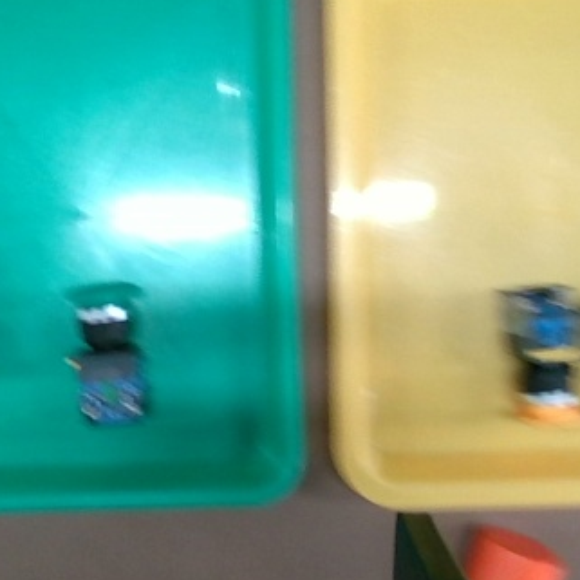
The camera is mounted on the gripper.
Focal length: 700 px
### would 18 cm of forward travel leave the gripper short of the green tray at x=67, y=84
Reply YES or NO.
YES

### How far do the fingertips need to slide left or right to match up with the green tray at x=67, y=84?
3.6 in to the left

